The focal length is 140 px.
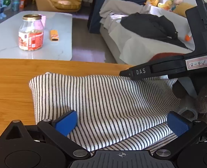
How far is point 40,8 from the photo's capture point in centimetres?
183.0

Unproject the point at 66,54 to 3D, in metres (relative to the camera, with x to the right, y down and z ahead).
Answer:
(-0.159, -0.126, 0.588)

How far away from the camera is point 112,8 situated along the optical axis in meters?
1.86

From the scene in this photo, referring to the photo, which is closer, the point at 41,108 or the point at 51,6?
the point at 41,108

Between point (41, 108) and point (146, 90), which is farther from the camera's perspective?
point (146, 90)

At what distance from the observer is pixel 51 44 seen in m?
0.64

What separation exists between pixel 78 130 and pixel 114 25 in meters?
1.46

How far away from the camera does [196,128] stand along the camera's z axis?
7.7cm

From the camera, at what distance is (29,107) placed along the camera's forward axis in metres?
0.18

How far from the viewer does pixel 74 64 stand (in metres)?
0.30

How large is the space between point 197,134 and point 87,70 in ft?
0.79

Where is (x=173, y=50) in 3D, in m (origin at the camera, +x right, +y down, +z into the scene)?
(0.485, -0.236, 0.888)

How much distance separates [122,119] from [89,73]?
0.15 metres

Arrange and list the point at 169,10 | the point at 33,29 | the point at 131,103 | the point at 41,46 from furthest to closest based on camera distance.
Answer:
the point at 169,10 > the point at 41,46 > the point at 33,29 > the point at 131,103

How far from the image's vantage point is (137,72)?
17.7cm

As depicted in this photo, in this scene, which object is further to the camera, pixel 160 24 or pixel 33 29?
pixel 160 24

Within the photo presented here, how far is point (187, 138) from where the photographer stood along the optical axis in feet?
0.22

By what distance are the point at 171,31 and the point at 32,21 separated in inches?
40.34

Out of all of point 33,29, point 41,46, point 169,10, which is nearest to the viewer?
point 33,29

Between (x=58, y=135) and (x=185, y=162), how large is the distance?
0.235 ft

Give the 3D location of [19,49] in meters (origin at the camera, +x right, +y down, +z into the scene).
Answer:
(-0.378, -0.146, 0.532)

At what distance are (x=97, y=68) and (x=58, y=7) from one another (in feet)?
6.39

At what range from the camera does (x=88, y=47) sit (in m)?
1.75
